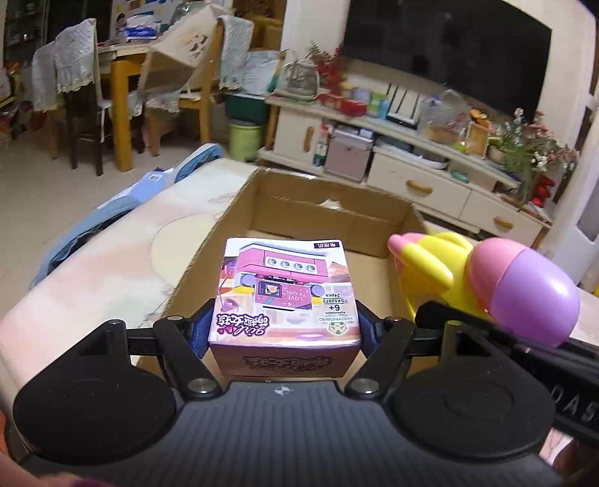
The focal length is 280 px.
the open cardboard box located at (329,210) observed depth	31.2 centimetres
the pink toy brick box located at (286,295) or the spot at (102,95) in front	the pink toy brick box located at (286,295)
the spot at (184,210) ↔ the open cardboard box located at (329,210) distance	19.6 centimetres
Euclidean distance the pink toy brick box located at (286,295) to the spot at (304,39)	162.3 centimetres
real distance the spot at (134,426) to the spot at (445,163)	139.6 centimetres
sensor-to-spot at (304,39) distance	126.8 centimetres
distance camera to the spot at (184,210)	36.3 centimetres
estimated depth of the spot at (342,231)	32.6 centimetres
